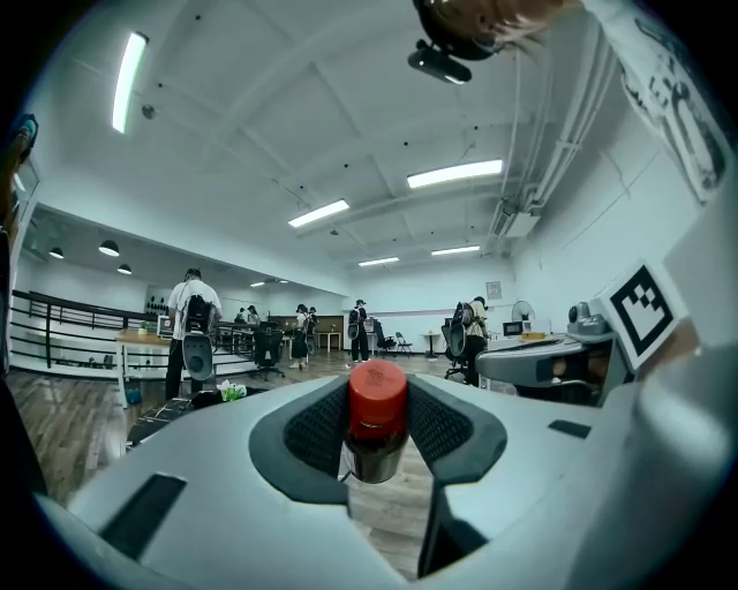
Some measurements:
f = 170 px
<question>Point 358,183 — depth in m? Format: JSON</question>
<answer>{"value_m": 3.03}</answer>
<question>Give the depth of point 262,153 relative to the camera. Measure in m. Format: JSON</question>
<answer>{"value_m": 2.18}</answer>
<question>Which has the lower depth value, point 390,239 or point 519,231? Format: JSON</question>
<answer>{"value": "point 519,231"}</answer>
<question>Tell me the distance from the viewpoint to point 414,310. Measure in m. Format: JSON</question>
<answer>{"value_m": 5.92}</answer>
